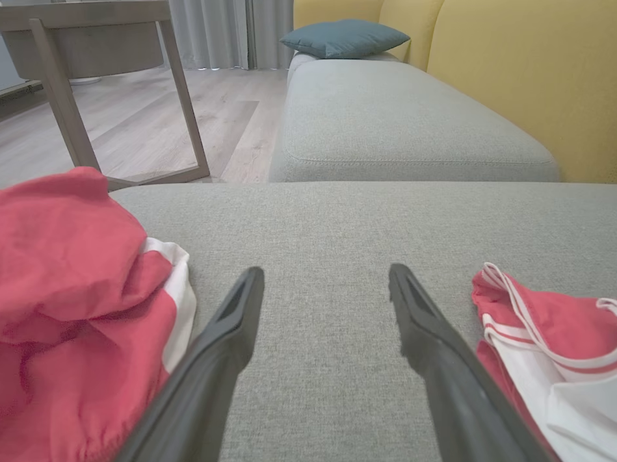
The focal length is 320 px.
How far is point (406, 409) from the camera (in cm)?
17.1
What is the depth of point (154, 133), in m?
1.634
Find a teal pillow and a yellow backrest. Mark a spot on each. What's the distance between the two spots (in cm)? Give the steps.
Teal pillow: pixel (341, 37), depth: about 144.2 cm
Yellow backrest: pixel (592, 85), depth: about 56.2 cm
Difference across the image: about 79.1 cm
Depth difference = 144.2 - 56.2 = 88.0 cm
Distance = sqrt(difference across the image^2 + depth difference^2) = sqrt(79.1^2 + 88.0^2) = 118.3 cm
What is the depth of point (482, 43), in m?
0.942
